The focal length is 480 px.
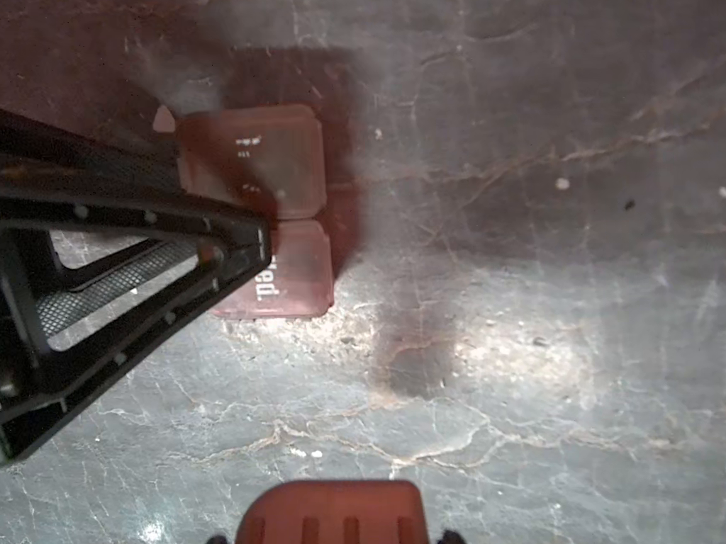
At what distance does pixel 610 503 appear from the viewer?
6.55 inches

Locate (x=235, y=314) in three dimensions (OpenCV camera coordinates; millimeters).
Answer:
(-41, 13, 148)

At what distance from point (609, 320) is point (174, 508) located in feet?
0.65

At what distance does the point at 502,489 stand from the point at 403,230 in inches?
3.78

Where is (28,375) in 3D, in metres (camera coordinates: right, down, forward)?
(-0.075, 0.022, 0.100)

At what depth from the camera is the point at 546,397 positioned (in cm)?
15.9

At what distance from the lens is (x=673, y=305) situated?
143 millimetres

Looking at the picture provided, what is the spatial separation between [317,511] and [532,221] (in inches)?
3.80

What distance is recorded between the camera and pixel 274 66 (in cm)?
14.5

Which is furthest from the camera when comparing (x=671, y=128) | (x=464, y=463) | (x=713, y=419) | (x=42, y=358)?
(x=464, y=463)

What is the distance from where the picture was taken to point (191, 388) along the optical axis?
19.1cm

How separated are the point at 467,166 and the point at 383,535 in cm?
9.6

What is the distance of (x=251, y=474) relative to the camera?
198 millimetres

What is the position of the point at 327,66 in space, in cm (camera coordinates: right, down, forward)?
(-1.1, -5.6, 14.2)

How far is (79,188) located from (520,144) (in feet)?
0.37

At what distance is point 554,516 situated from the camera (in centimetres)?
17.2

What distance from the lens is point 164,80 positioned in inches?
6.06

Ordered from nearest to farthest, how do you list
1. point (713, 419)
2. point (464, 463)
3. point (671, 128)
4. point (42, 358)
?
point (42, 358)
point (671, 128)
point (713, 419)
point (464, 463)

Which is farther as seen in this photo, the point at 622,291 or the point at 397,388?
the point at 397,388

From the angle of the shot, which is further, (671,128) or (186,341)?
(186,341)

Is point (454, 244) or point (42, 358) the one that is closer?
point (42, 358)

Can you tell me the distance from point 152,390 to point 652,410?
0.605 feet

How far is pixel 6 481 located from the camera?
240 millimetres
